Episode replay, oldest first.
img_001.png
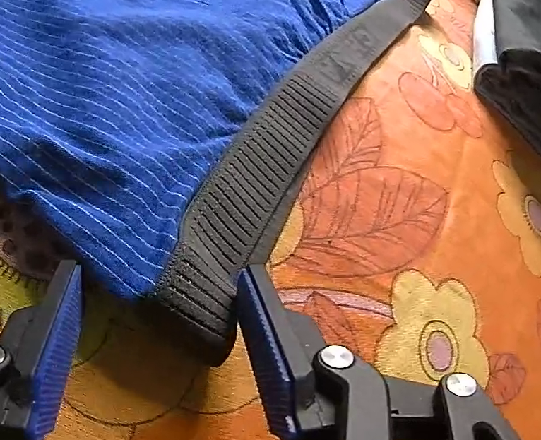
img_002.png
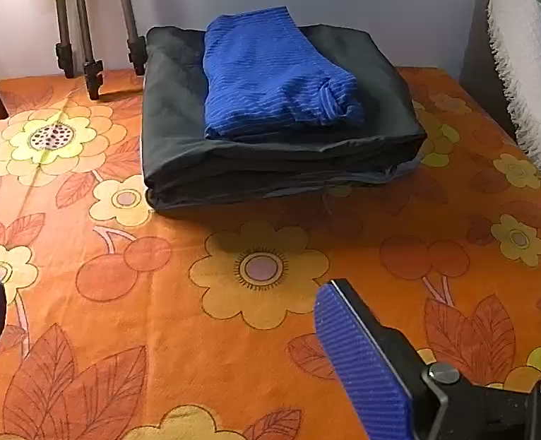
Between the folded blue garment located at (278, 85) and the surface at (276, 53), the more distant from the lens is the surface at (276, 53).
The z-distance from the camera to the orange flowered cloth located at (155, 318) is two hundred eighty-nine millimetres.
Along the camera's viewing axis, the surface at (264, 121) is three hundred forty-five millimetres out.
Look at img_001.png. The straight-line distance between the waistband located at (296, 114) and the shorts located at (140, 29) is seventy-four millimetres.
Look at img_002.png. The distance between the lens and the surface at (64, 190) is three hundred seventy-five millimetres.
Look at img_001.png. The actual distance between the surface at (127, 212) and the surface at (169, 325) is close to thirty-five millimetres.
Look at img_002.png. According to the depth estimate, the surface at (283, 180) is three hundred sixty-eight millimetres from the camera.
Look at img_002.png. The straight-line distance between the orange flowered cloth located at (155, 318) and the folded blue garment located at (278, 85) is two hundred fourteen millimetres.
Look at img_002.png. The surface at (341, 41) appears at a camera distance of four hundred forty-six millimetres.
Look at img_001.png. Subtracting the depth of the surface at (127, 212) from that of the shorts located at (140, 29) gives thirty-five millimetres.
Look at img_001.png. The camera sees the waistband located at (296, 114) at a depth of one hundred eighty-three millimetres.
